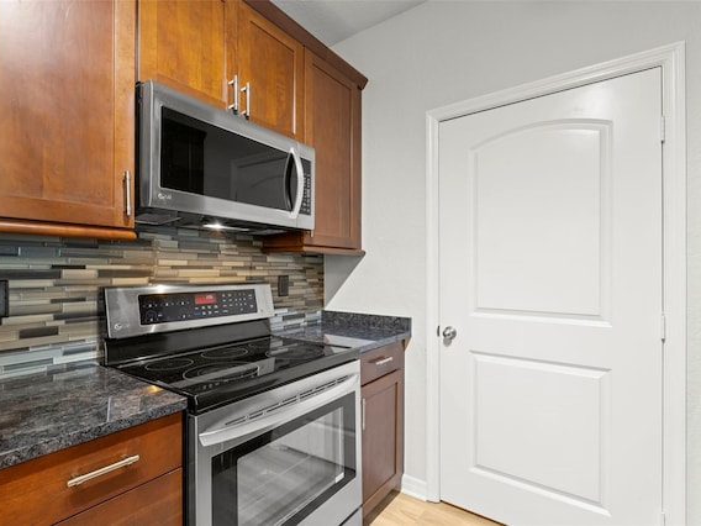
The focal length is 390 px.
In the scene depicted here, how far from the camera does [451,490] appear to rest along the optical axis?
1.99 meters

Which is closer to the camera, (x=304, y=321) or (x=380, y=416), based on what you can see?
(x=380, y=416)

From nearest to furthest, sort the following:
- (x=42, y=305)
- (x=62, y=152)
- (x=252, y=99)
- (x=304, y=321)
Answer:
1. (x=62, y=152)
2. (x=42, y=305)
3. (x=252, y=99)
4. (x=304, y=321)

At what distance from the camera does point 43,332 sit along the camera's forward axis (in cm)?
132

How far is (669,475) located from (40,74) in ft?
8.13

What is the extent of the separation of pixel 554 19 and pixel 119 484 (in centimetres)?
232

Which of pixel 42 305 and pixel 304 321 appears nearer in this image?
pixel 42 305

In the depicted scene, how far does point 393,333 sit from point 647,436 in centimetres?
117

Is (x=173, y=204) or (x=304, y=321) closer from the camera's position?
(x=173, y=204)

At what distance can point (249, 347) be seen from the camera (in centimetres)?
174

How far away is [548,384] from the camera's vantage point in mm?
1719

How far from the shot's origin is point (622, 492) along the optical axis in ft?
5.05

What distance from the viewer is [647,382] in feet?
4.91

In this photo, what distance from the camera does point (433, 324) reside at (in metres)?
2.06

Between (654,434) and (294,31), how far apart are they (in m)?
2.31

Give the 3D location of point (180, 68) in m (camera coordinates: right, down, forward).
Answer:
(-0.60, -0.69, 1.39)

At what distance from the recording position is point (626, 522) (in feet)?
5.04

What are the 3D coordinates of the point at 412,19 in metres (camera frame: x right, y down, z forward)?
(0.35, -1.35, 2.13)

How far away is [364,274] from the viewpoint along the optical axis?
7.67 feet

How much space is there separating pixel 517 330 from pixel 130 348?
1.65 metres

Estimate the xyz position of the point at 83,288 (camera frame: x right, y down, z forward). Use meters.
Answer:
(-0.96, 0.09, 1.42)

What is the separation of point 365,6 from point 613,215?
1664mm

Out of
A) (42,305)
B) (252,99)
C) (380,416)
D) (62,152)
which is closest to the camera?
(62,152)
